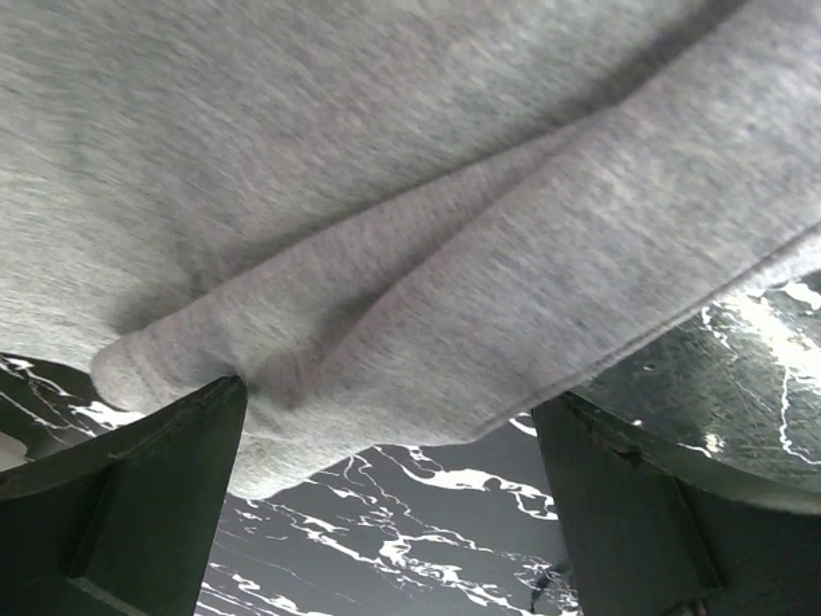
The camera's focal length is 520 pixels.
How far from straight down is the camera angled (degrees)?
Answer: 43 degrees
